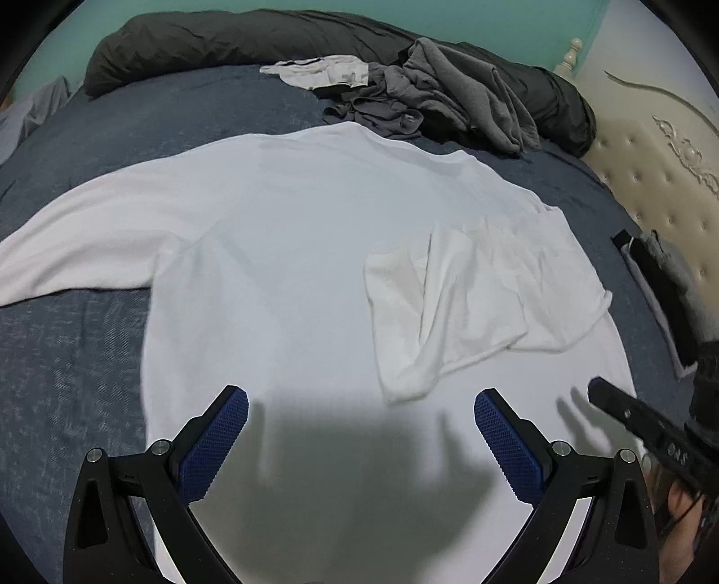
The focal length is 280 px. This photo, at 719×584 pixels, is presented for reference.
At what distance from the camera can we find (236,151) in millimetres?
215

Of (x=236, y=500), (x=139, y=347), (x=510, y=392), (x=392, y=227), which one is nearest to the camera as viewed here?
(x=236, y=500)

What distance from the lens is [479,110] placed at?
1.152 feet

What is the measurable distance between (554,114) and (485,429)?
35.64 inches

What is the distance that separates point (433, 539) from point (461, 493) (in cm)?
3.1

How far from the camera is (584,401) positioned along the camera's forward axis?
0.572 feet

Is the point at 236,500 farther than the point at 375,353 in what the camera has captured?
No

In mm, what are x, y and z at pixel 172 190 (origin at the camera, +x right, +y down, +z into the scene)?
(-150, -93, 173)

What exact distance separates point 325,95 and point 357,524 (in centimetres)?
50.1

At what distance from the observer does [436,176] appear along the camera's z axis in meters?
0.277

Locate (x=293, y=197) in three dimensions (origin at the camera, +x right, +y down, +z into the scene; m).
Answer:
(-0.051, -0.084, 0.200)

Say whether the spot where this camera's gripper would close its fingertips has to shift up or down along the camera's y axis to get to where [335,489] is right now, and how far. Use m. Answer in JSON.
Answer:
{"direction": "down", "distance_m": 0.051}

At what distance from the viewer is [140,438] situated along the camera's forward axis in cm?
9.9

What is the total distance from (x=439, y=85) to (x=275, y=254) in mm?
403

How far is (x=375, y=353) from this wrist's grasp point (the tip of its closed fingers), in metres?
0.024

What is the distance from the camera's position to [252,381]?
125 millimetres

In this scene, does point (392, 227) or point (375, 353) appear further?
point (392, 227)

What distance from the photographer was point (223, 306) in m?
0.138

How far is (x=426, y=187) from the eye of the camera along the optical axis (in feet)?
0.846

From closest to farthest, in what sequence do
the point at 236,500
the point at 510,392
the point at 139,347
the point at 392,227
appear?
1. the point at 236,500
2. the point at 139,347
3. the point at 510,392
4. the point at 392,227

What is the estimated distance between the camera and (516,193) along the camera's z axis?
327mm

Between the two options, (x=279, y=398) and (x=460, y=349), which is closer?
(x=279, y=398)

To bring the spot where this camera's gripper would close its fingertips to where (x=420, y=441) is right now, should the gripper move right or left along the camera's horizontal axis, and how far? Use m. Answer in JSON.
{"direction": "right", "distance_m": 0.032}

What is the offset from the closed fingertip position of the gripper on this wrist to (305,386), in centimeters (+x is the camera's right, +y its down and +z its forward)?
(-2.6, 0.5, 0.2)

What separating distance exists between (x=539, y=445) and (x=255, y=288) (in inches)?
5.98

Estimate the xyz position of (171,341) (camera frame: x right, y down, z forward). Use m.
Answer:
(-0.096, 0.018, 0.118)

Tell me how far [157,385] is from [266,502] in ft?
0.250
